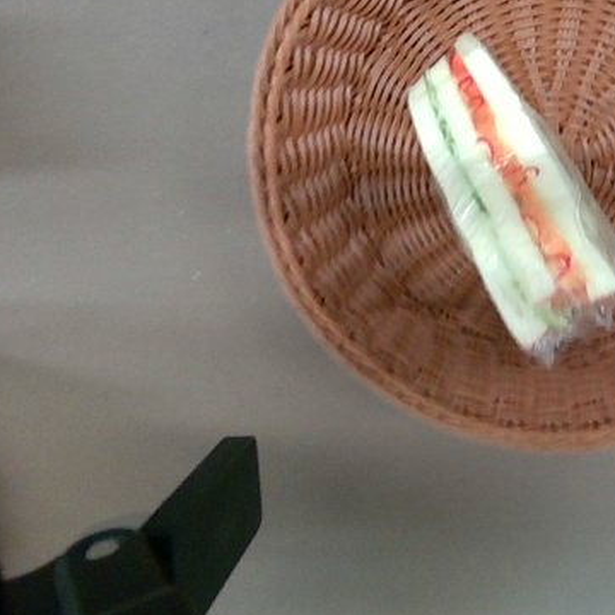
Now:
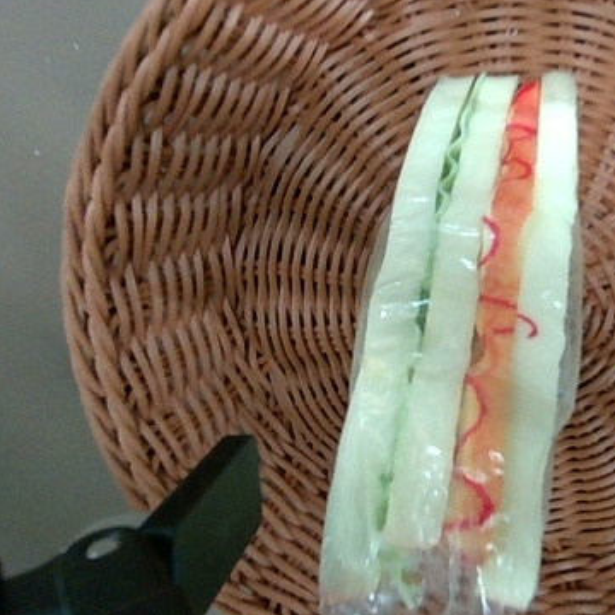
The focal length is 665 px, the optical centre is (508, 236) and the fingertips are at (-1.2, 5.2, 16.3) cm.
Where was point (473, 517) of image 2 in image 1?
[564, 267]
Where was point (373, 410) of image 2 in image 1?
[489, 259]
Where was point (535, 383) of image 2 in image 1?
[553, 192]
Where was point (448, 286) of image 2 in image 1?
[484, 182]
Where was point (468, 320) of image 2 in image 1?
[505, 191]
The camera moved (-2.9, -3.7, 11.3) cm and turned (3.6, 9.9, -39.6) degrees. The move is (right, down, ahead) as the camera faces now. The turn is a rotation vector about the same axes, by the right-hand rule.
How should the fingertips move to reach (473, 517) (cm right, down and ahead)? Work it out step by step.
Match in image 1: (564, 267)
Lens distortion: small
Without the rotation = (564, 267) rotated by (-3.6, -9.9, 39.6) degrees = (411, 296)
Parallax in y = 296 − 517 = -221 px
Pixels from centre = 296 − 236 = 60 px
Depth = (focal length × move down − pixels from centre × move ahead) ÷ parallax = (665 × (-3.7) − 60 × 11.3) ÷ (-221) = (-2460.5 − 678) ÷ (-221) = -3138.5 ÷ (-221) = 14.2 cm
Right of the camera = (x − centre x) × depth ÷ focal length = (473 − 508) × 14.2 ÷ 665 = -0.7 cm
Down from the camera = (y − centre y) × depth ÷ focal length = (517 − 236) × 14.2 ÷ 665 = 6.0 cm
From the fingertips = (right, down, depth) − fingertips = (-0.7, 6.0, 14.2) − (-1.2, 5.2, 16.3) = (0.5, 0.8, -2.1) cm
Between the fingers? yes
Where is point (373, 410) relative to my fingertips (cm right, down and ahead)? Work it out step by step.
Match in image 1: (489, 259)
Lens distortion: small
Without the rotation = (489, 259) rotated by (-3.6, -9.9, 39.6) degrees = (356, 242)
Parallax in y = 242 − 410 = -168 px
Pixels from centre = 242 − 236 = 6 px
Depth = (focal length × move down − pixels from centre × move ahead) ÷ parallax = (665 × (-3.7) − 6 × 11.3) ÷ (-168) = (-2460.5 − 67.8) ÷ (-168) = -2528.3 ÷ (-168) = 15.0 cm
Right of the camera = (x − centre x) × depth ÷ focal length = (373 − 508) × 15.0 ÷ 665 = -3.0 cm
Down from the camera = (y − centre y) × depth ÷ focal length = (410 − 236) × 15.0 ÷ 665 = 3.9 cm
From the fingertips = (right, down, depth) − fingertips = (-3.0, 3.9, 15.0) − (-1.2, 5.2, 16.3) = (-1.8, -1.3, -1.3) cm
Between the fingers? maybe
